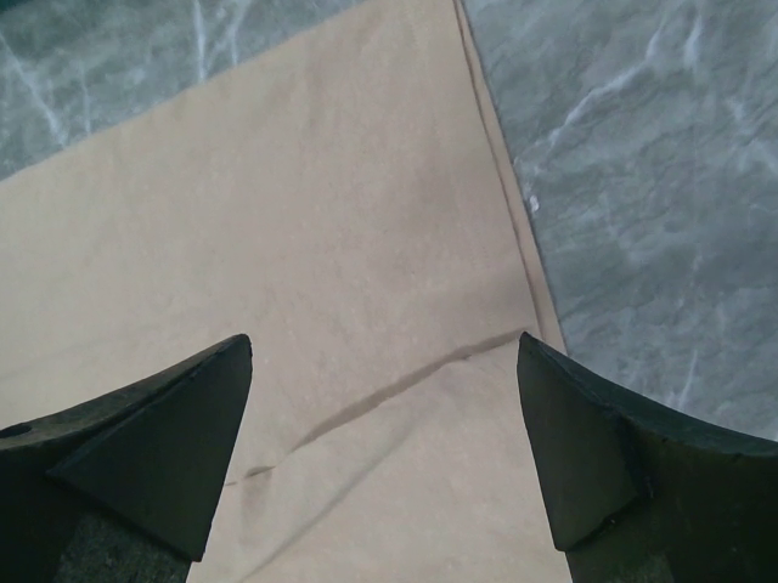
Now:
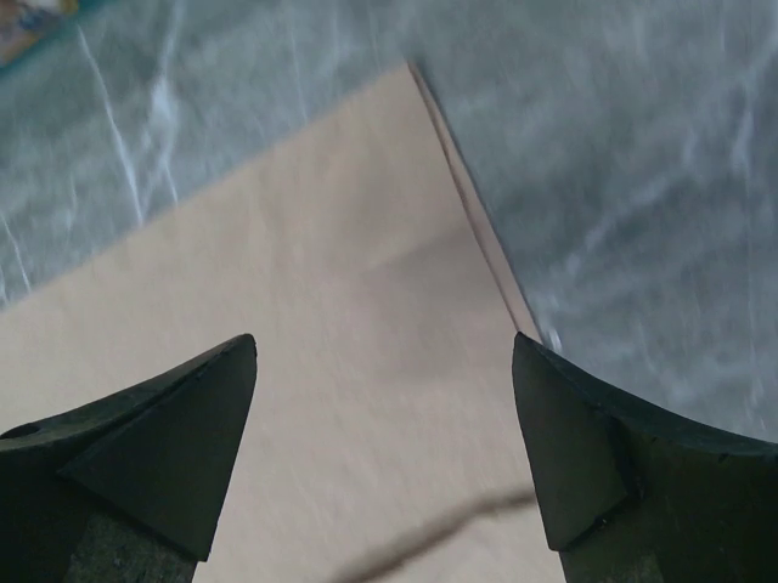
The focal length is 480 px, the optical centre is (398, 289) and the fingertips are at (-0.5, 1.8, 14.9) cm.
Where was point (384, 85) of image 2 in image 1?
out of view
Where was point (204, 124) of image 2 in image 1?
[272, 3]
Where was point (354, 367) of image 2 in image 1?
[360, 220]
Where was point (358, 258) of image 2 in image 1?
[379, 121]
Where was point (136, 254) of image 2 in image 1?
[192, 106]
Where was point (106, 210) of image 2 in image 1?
[173, 69]
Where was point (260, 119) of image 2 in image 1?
[318, 4]
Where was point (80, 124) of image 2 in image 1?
out of view
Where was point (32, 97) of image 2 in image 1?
out of view
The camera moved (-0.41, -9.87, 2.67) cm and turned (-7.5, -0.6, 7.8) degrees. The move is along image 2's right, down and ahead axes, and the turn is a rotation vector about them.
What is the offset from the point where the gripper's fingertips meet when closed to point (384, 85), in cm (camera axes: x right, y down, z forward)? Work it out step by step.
In image 1: out of view, so can't triangulate
Depth ≈ 17.6 cm
Right of the camera = (x - centre x) × depth / focal length = (384 - 398) × 17.6 / 480 = -0.5 cm
Down from the camera = (y - centre y) × depth / focal length = (85 - 289) × 17.6 / 480 = -7.5 cm
From the fingertips = (right, down, depth) - fingertips = (-0.5, -7.5, 17.6) - (-0.5, 1.8, 14.9) = (0.0, -9.3, 2.7) cm
Between the fingers? no
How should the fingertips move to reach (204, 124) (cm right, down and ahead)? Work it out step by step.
In image 1: (272, 3)
Lens distortion: small
Corrected for the turn = (272, 3) rotated by (7.5, 0.6, -7.8) degrees = (221, -66)
Parallax in y = -66 - 124 = -190 px
Pixels from centre = -66 - 289 = -355 px
Depth = (focal length × move down - pixels from centre × move ahead) / parallax = (480 × (-9.87) - (-355) × 2.67) / (-190) = (-4737.6 - (-947.85)) / (-190) = -3789.75 / (-190) = 19.9 cm
Right of the camera = (x - centre x) × depth / focal length = (204 - 398) × 19.9 / 480 = -8.0 cm
Down from the camera = (y - centre y) × depth / focal length = (124 - 289) × 19.9 / 480 = -6.8 cm
From the fingertips = (right, down, depth) - fingertips = (-8.0, -6.8, 19.9) - (-0.5, 1.8, 14.9) = (-7.5, -8.6, 5.0) cm
Between the fingers? no
